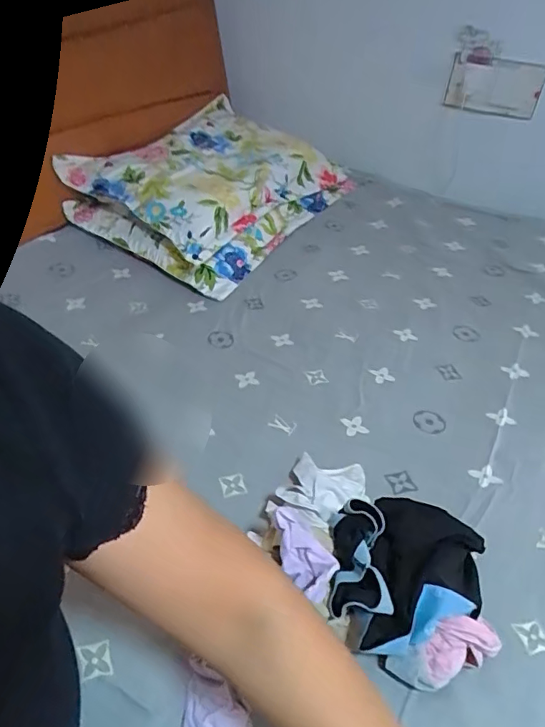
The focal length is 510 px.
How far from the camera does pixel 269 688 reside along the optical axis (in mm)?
354

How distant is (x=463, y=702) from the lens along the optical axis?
554mm

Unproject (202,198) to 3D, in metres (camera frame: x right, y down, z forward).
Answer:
(-0.167, -0.391, 1.207)

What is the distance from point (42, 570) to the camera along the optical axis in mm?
232

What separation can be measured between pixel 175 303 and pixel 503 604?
850 mm

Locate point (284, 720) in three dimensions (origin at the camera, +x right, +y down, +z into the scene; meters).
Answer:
(0.008, 0.248, 0.353)

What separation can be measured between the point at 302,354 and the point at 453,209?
0.80m

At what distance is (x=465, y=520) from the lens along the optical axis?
27.52 inches

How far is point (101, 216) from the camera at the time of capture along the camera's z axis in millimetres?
1288

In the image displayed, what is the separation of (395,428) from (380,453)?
0.07 metres

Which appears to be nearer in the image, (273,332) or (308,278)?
(273,332)

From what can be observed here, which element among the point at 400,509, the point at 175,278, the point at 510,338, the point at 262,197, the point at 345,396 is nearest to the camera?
the point at 400,509

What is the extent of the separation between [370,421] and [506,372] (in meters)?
0.30

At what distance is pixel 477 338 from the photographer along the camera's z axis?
41.99 inches

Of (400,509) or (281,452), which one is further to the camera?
(281,452)

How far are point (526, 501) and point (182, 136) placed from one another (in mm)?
1382

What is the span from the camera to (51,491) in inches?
8.89

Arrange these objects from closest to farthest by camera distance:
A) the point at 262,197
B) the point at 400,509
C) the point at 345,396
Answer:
the point at 400,509 < the point at 345,396 < the point at 262,197

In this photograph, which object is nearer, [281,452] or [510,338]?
[281,452]

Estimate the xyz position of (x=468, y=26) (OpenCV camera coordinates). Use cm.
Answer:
(50.4, -86.6, 130.8)

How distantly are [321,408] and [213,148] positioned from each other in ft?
3.13

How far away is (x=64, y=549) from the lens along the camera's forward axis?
0.791 ft

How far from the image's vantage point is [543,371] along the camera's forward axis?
38.04 inches
